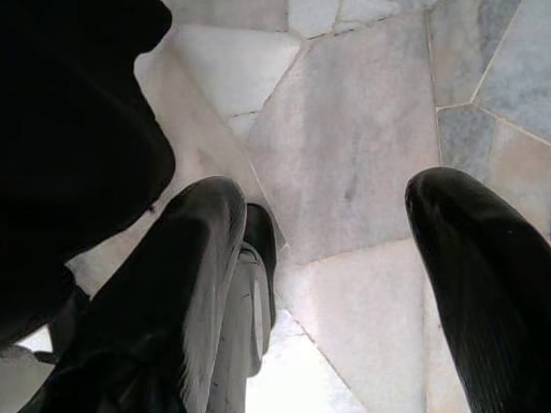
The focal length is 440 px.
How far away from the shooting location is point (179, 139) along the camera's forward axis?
64.7 centimetres

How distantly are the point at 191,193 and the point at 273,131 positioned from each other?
56.4 centimetres

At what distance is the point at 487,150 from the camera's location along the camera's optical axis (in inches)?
25.03

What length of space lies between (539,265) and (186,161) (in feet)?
2.021

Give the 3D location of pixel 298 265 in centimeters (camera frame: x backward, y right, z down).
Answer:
(-64.8, 3.3, 8.8)

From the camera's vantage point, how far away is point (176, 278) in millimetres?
63

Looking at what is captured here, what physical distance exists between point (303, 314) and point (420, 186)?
57.9cm

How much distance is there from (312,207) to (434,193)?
0.556 m

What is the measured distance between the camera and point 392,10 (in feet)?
2.077

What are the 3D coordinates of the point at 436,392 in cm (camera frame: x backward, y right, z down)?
(-65.0, 24.6, 28.4)

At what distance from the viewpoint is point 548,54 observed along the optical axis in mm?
628

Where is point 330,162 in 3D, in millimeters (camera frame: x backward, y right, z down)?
(-642, 81, -67)

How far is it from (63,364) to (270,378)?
0.640 m

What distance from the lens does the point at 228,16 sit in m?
0.640

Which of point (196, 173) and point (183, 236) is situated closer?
point (183, 236)

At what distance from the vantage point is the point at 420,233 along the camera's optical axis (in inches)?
3.73

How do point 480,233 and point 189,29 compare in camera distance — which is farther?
point 189,29

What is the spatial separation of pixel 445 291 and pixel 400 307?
601 mm

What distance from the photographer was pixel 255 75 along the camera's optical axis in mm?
641

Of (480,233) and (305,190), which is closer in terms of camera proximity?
(480,233)

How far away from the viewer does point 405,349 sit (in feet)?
2.127
